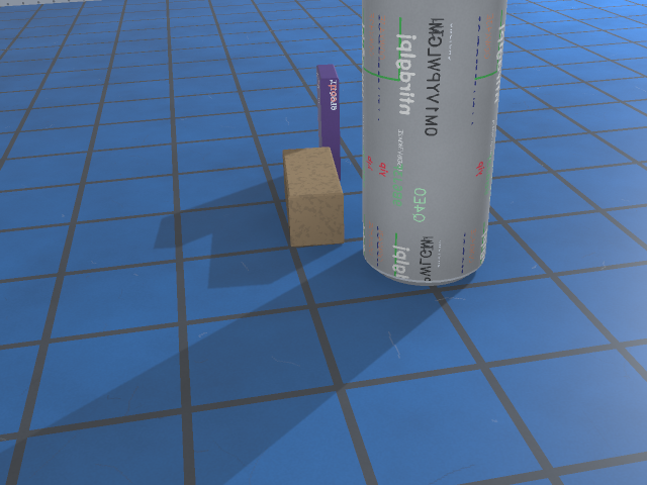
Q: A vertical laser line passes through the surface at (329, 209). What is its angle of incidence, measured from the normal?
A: 90 deg
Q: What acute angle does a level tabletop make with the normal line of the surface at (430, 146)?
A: 0 deg
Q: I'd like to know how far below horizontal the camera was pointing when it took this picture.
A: 28 deg
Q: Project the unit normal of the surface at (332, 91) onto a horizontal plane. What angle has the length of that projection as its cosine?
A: 0 deg
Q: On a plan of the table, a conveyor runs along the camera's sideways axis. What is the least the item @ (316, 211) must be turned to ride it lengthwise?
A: 85 deg
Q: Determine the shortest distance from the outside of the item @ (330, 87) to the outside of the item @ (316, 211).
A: 1.4 cm
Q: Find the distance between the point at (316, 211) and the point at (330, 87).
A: 8.2 cm
